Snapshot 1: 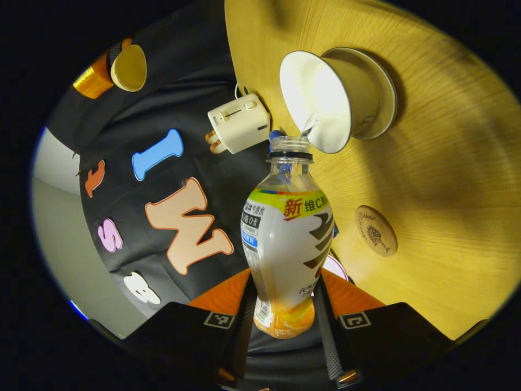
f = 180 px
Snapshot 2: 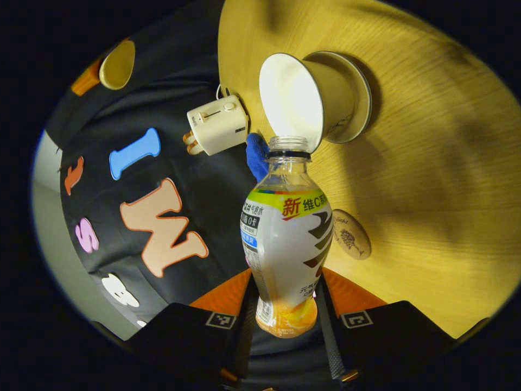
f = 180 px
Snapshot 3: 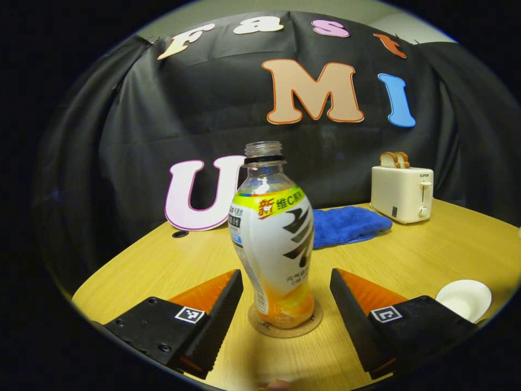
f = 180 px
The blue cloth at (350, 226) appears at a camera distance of 32.9 cm.
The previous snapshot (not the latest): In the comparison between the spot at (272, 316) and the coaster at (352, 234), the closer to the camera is the spot at (272, 316).
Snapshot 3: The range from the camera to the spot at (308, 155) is 55.7 cm.
